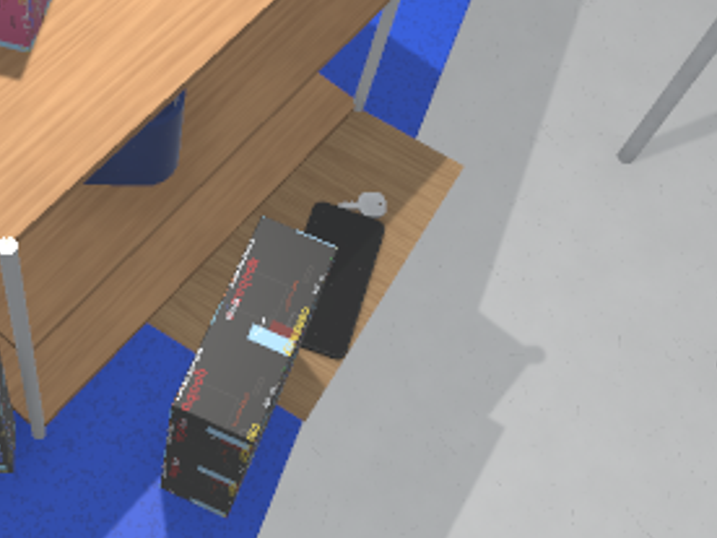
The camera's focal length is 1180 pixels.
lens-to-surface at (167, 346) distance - 1.040 metres
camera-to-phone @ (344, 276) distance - 1.093 metres
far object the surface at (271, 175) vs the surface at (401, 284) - the surface at (401, 284)
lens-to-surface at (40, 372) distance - 0.996 metres
